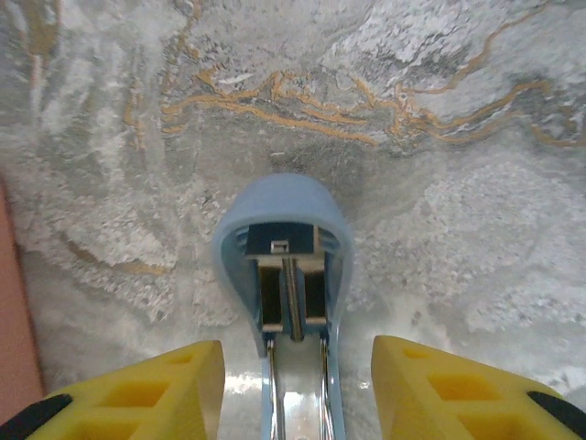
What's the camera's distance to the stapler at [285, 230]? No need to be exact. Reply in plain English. 3 inches.
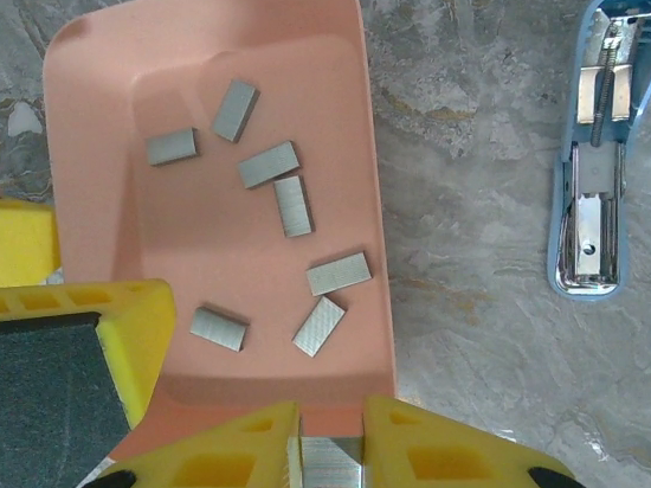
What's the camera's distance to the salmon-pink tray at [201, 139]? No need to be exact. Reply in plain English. 9 inches.
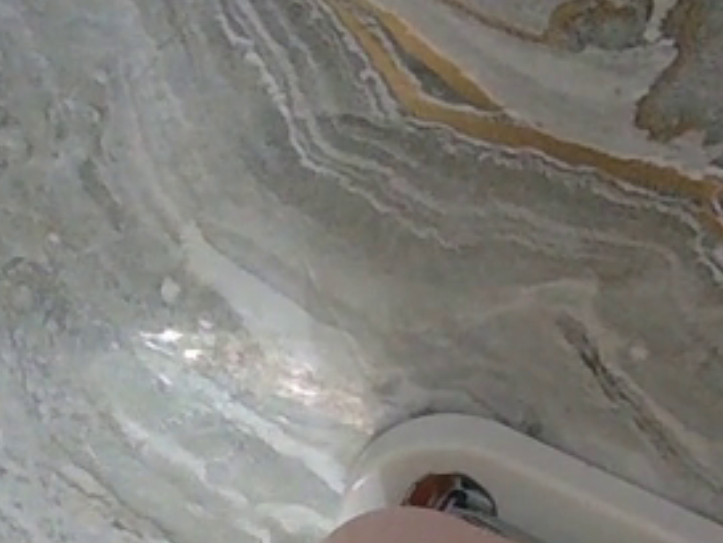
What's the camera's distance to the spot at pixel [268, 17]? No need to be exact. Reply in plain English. 4 inches.
